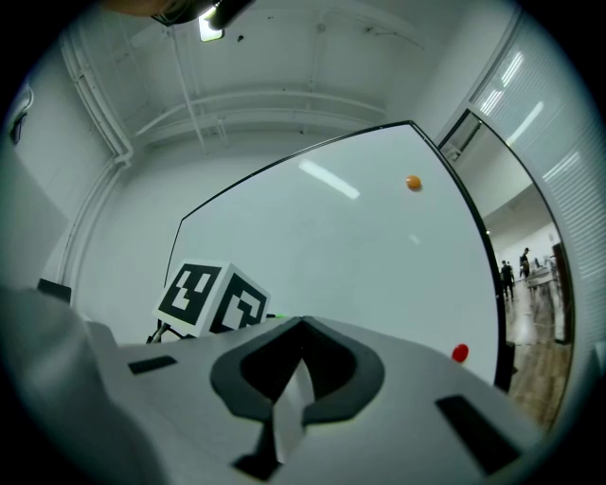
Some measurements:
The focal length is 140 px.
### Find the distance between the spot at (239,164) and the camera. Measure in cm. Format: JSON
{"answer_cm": 137.3}

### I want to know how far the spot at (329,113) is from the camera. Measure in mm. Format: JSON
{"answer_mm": 1412}

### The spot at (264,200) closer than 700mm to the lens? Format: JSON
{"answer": true}

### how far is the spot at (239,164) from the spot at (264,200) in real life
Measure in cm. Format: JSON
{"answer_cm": 136.8}

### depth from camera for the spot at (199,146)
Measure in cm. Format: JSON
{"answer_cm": 139.8}

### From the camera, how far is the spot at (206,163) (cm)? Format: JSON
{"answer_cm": 132.2}

